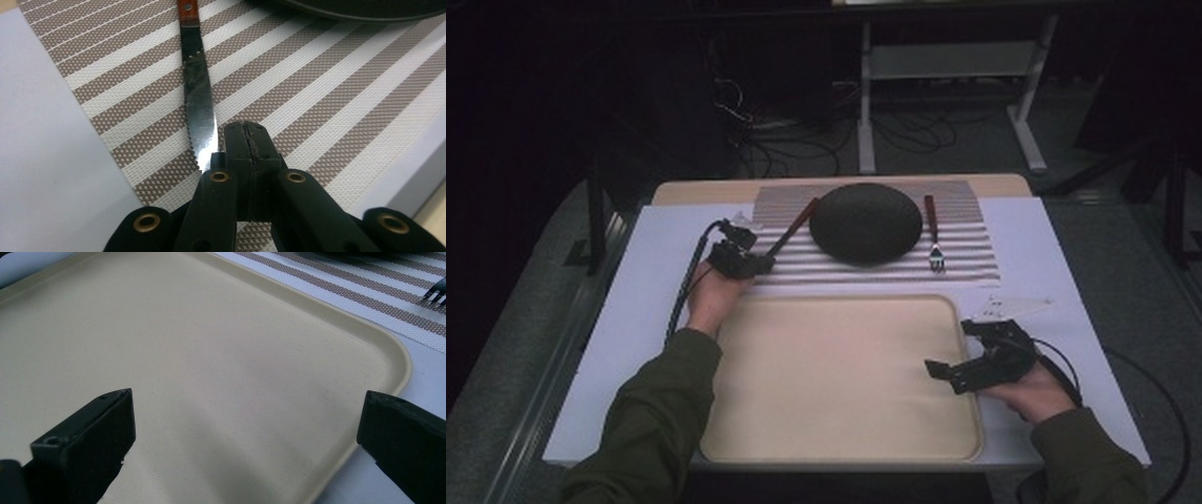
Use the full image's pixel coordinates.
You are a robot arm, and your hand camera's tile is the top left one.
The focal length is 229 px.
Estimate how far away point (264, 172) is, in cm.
7.6
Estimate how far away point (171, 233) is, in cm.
5.5
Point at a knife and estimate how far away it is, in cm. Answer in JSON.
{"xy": [200, 105], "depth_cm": 12.2}
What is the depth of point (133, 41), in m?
0.143
